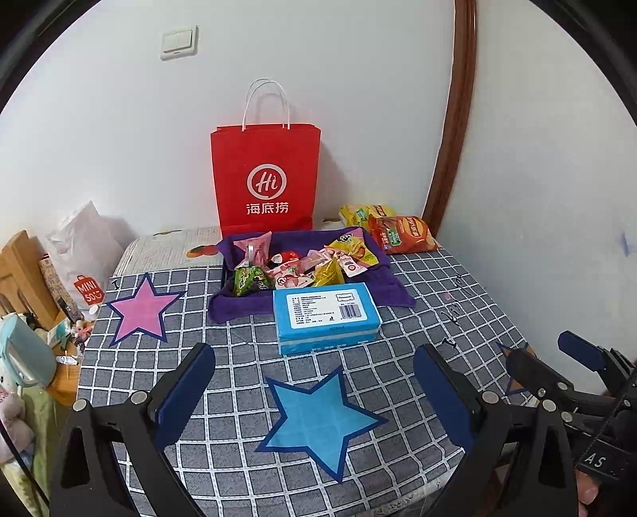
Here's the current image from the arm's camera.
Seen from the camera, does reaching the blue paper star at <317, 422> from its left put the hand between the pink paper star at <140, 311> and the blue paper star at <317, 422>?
yes
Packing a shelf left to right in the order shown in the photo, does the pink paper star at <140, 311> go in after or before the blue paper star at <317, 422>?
before
